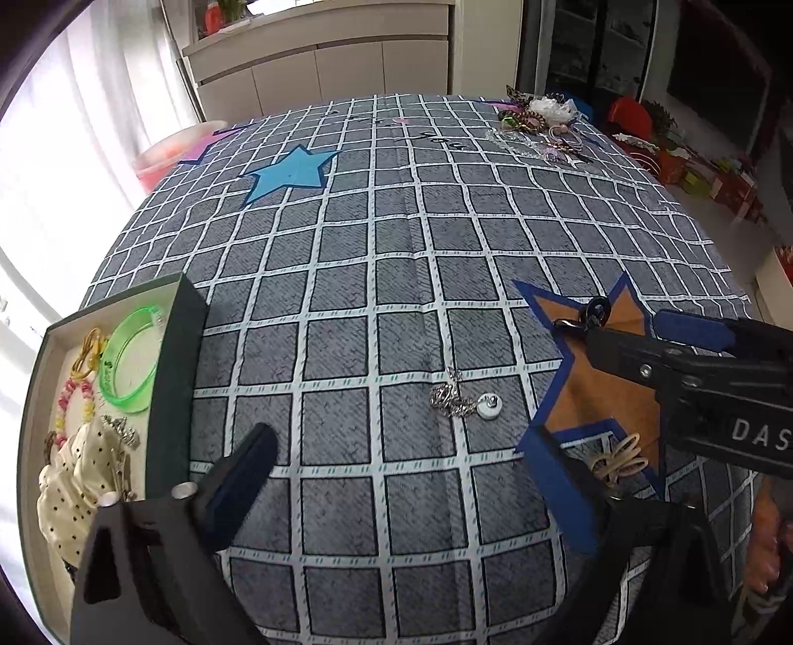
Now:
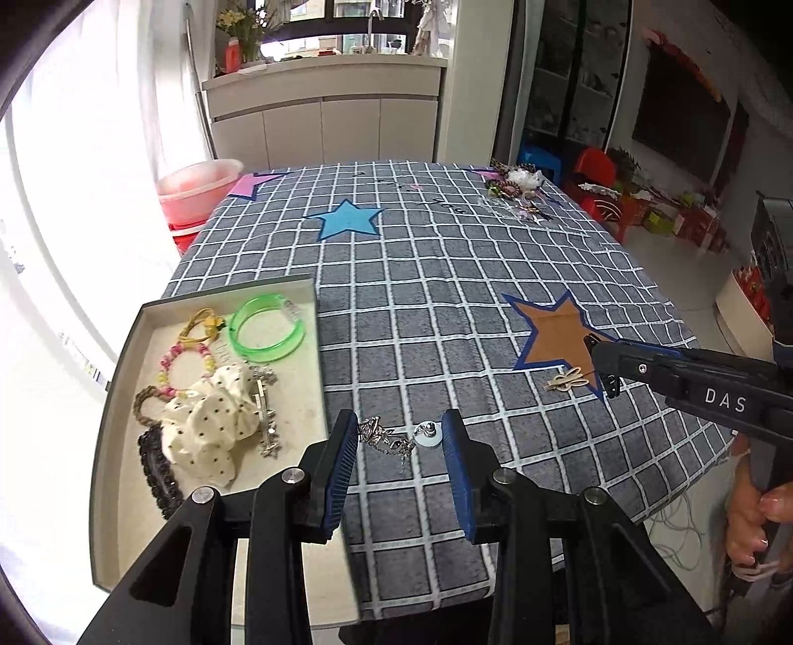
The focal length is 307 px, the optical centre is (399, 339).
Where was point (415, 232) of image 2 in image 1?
[379, 178]
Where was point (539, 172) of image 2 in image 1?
[570, 102]
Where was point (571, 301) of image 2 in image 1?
[630, 295]
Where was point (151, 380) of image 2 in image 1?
[54, 422]
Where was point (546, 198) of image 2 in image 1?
[582, 136]
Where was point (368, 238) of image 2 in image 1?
[307, 194]
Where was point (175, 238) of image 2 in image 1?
hidden
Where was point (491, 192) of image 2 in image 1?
[506, 124]
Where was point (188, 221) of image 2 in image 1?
hidden
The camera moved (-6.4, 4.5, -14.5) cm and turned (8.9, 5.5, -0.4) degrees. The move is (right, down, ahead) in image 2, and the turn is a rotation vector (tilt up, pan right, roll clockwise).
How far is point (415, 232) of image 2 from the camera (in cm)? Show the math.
Same point in image 1: (379, 178)
Lens distortion: too large to triangulate
Depth by eye: about 41.2 cm
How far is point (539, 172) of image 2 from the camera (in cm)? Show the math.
Same point in image 1: (570, 102)
Lens distortion: too large to triangulate
Depth by eye: about 52.1 cm
